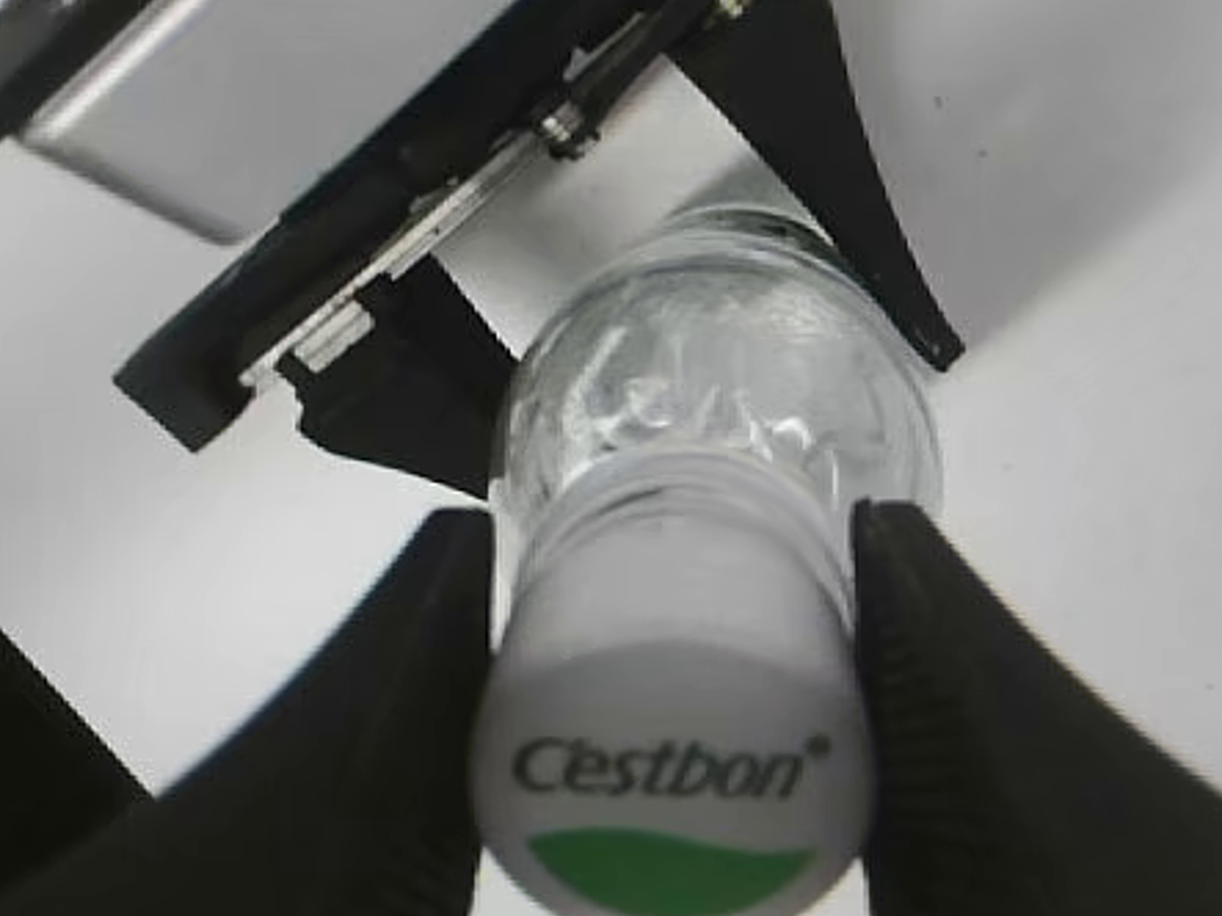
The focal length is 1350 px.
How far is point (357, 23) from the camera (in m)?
0.130
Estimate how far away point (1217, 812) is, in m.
0.074
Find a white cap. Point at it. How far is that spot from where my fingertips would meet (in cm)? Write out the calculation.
Where the fingertips would meet: at (677, 616), depth ≈ 12.1 cm
White cap: at (674, 762), depth ≈ 9.9 cm
Ahead = object depth - fingertip depth = 9.9 - 12.1 = -2.2 cm
Right of the fingertips ≈ 0.0 cm
Down from the fingertips ≈ 0.6 cm
Distance = √(ahead² + right² + down²) = √((-2.2)² + 0.0² + 0.6²) = 2.3 cm
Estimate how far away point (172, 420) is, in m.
0.221
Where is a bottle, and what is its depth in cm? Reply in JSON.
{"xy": [699, 349], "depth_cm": 16.4}
